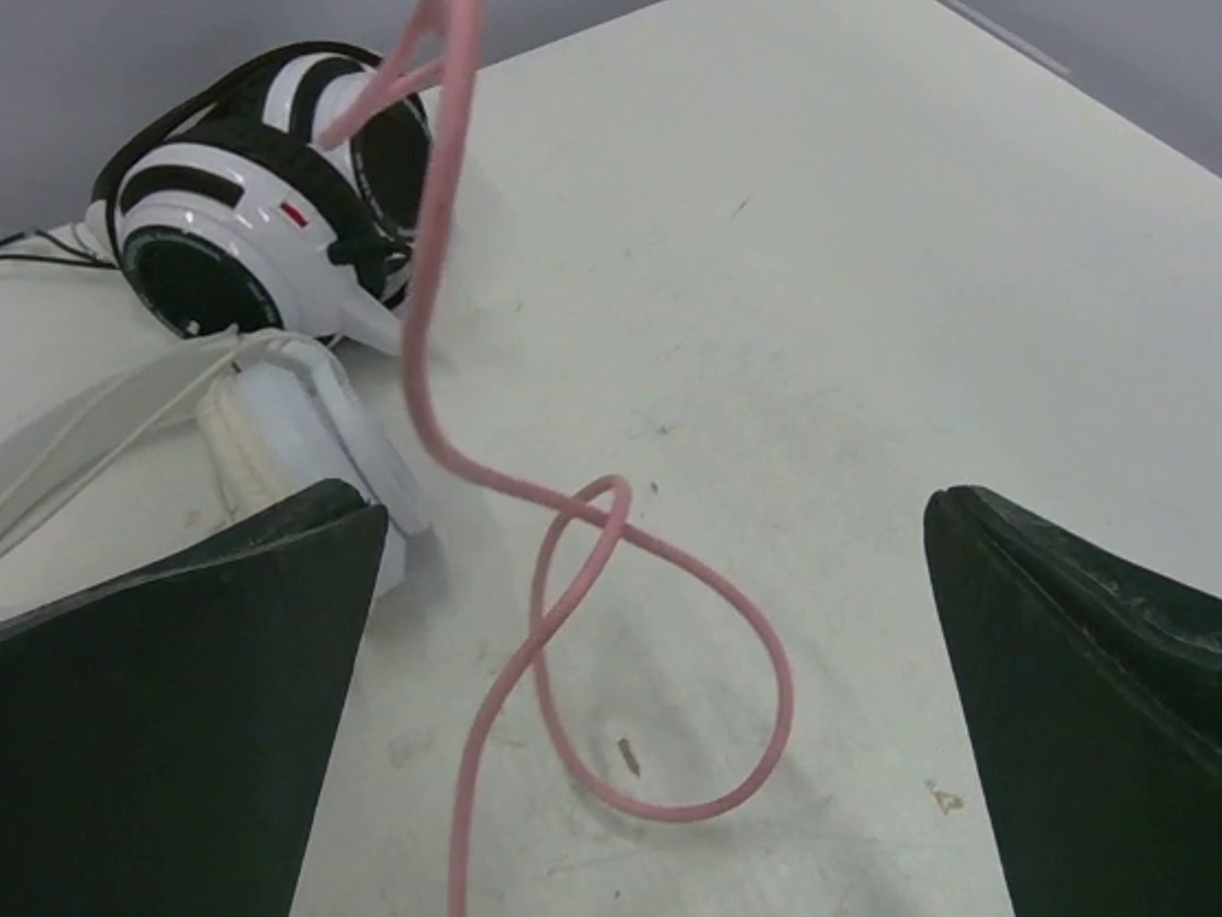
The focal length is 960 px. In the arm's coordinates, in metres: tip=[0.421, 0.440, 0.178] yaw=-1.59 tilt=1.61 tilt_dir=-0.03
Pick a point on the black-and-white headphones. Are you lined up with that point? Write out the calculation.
Black-and-white headphones: at (253, 227)
Going straight down, the gripper lands at: (702, 841)
Error right in the picture ≈ -0.151 m
Error up in the picture ≈ 0.184 m
Picture right, in the arm's axes = (cos(yaw), sin(yaw)) = (cos(-1.59), sin(-1.59)) = (-0.019, -1.000)
Picture up, in the arm's axes = (-sin(yaw), cos(yaw)) = (1.000, -0.019)
Move = error right × picture right + error up × picture up = -0.151 × (-0.019, -1.000) + 0.184 × (1.000, -0.019) = (0.187, 0.148) m
Goal = tip + move = (0.421, 0.440) + (0.187, 0.148) = (0.608, 0.588) m
Length of the move = √(0.187² + 0.148²) = 0.238 m
Lined up (within 0.02 m)? 0.238 ≥ 0.02, so no
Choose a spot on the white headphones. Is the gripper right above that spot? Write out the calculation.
White headphones: at (290, 428)
Going straight down, the gripper lands at: (702, 841)
Error right in the picture ≈ -0.117 m
Error up in the picture ≈ 0.098 m
Picture right, in the arm's axes = (cos(yaw), sin(yaw)) = (cos(-1.59), sin(-1.59)) = (-0.019, -1.000)
Picture up, in the arm's axes = (-sin(yaw), cos(yaw)) = (1.000, -0.019)
Move = error right × picture right + error up × picture up = -0.117 × (-0.019, -1.000) + 0.098 × (1.000, -0.019) = (0.100, 0.115) m
Goal = tip + move = (0.421, 0.440) + (0.100, 0.115) = (0.521, 0.555) m
Length of the move = √(0.100² + 0.115²) = 0.152 m
Lined up (within 0.02 m)? 0.152 ≥ 0.02, so no
